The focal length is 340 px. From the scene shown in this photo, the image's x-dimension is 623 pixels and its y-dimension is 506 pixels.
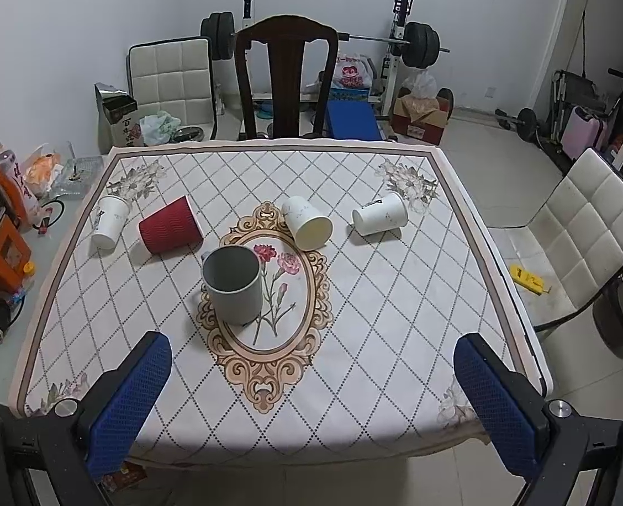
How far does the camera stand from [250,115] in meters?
1.349

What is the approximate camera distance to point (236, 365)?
467 millimetres

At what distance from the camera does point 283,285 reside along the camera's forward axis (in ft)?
1.844

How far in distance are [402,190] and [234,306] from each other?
0.468 m

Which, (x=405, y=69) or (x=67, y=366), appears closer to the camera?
(x=67, y=366)

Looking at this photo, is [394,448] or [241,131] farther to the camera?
[241,131]

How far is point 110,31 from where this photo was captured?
3.257ft

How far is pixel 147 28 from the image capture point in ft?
4.350

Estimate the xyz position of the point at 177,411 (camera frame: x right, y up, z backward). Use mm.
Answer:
(-186, -222, -411)

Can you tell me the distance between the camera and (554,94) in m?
2.213

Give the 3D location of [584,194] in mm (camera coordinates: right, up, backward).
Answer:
(903, 182, -850)

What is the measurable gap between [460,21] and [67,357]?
2.864 meters

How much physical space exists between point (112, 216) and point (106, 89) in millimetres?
862

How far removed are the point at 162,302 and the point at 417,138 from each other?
2.185 metres

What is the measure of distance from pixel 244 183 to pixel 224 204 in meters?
0.076

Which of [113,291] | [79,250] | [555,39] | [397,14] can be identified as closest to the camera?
[113,291]

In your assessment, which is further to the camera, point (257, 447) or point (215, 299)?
point (215, 299)

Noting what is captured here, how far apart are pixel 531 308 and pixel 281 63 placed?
127.9 cm

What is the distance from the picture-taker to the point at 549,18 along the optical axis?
1825 mm

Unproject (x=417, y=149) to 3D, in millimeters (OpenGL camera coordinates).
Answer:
(285, 276, -857)

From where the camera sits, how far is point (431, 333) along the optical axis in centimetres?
51.6

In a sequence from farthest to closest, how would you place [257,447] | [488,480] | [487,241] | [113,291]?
[488,480] > [487,241] > [113,291] > [257,447]

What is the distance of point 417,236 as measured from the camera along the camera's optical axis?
2.138 feet
